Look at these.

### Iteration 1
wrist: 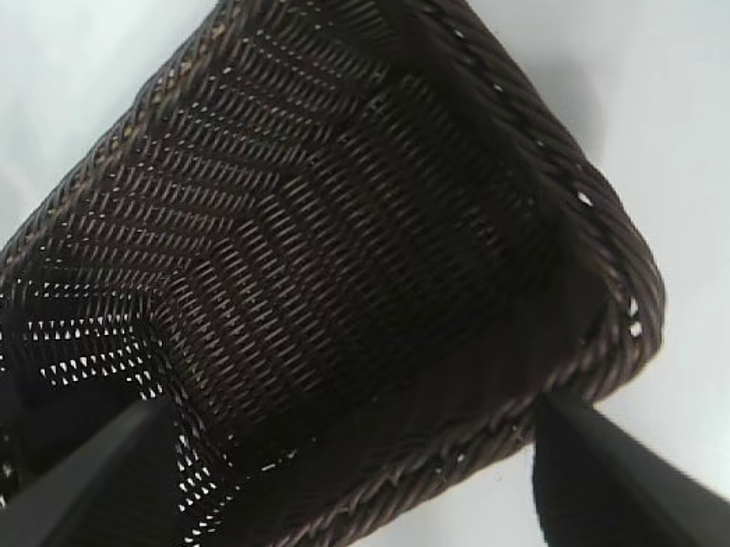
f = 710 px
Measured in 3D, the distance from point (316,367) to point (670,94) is 0.196 metres.
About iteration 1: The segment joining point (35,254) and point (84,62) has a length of 0.167 metres.

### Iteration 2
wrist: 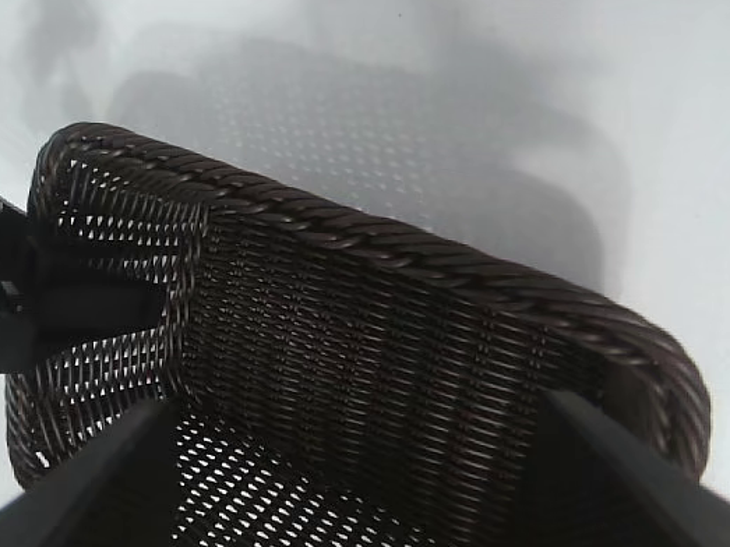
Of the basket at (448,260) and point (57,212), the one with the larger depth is point (57,212).
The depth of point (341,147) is 0.355 metres.
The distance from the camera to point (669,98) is 0.297 metres.
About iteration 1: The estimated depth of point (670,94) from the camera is 0.298 metres.
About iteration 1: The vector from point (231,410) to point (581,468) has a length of 0.287 metres.
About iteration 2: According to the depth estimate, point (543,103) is 0.316 metres from the camera.
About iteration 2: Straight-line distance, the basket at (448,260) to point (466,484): 0.147 metres.
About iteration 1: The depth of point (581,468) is 0.103 metres.
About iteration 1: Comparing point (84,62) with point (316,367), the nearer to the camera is point (316,367).
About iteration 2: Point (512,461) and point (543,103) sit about 0.158 metres from each other.
